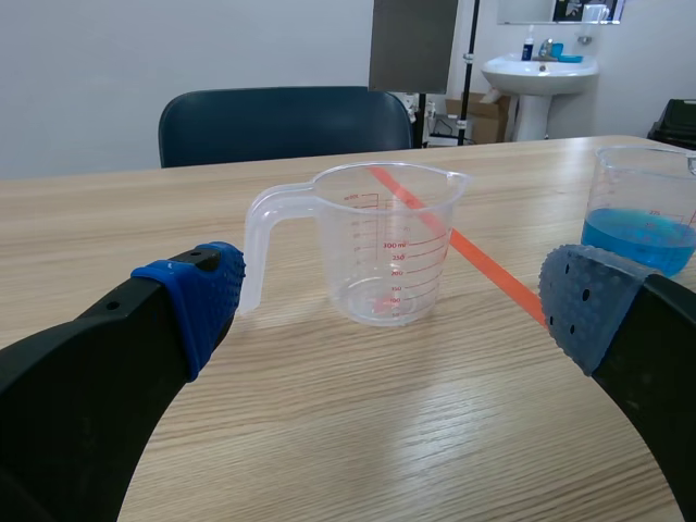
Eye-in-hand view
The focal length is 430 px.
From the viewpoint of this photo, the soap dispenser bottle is 236.8 centimetres away.
